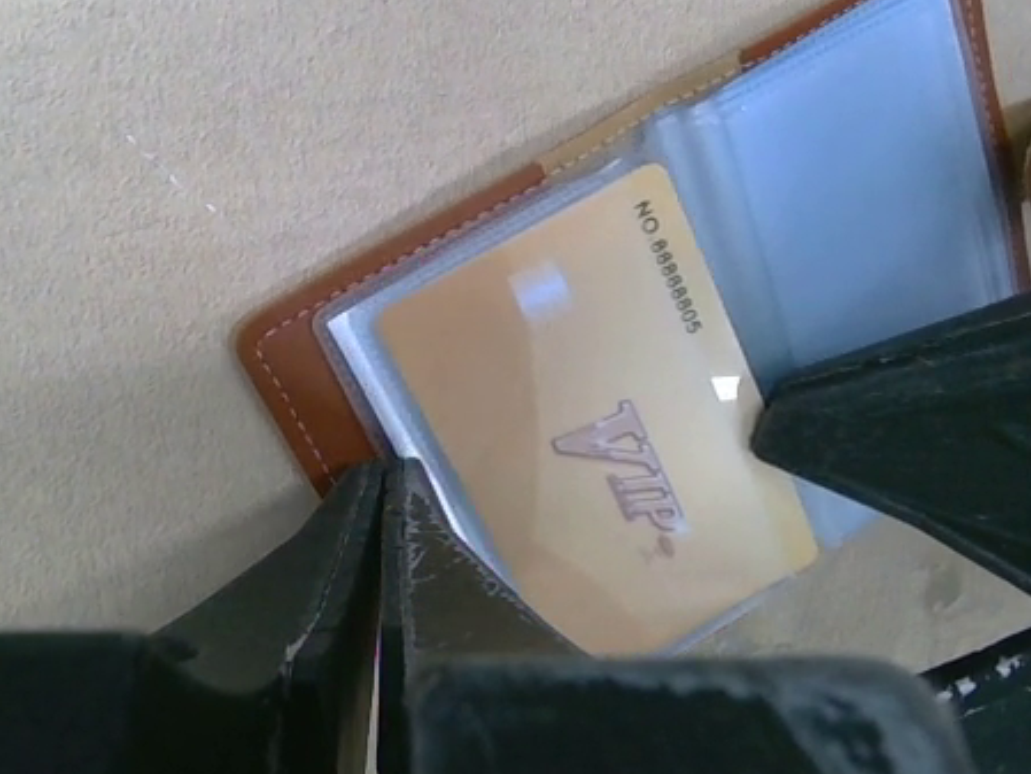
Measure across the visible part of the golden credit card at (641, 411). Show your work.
Physical span ~ 5.6 cm
Edge pixels: (469, 507), (740, 357)
Span in pixels = sqrt((740 - 469)**2 + (507 - 357)**2) = 310 px
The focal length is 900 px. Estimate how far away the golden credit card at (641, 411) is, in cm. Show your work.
Distance = focal length * physical span / span in pixels = 900 * 5.6 / 310 = 16.3 cm
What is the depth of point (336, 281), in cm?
14.3
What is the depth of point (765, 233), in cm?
16.1
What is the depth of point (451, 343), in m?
0.145
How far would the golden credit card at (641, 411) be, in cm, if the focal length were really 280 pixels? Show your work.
Distance = focal length * physical span / span in pixels = 280 * 5.6 / 310 = 5.1 cm
